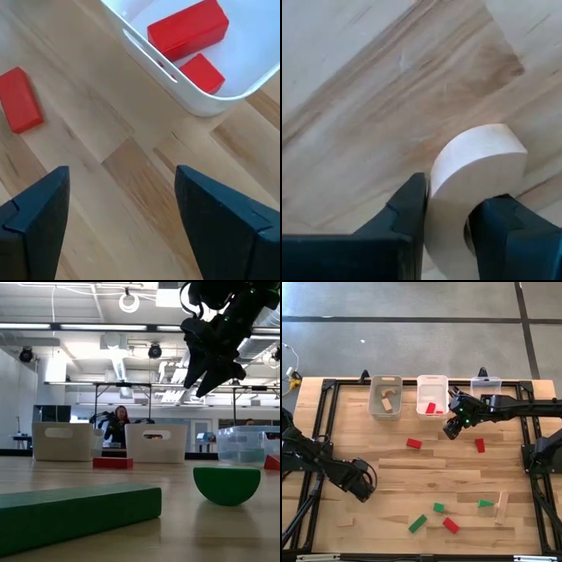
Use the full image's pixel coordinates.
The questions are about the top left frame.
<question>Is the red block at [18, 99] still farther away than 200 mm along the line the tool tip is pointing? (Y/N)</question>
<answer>N</answer>
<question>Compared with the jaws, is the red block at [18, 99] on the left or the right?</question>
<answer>Left, judging by the image.</answer>
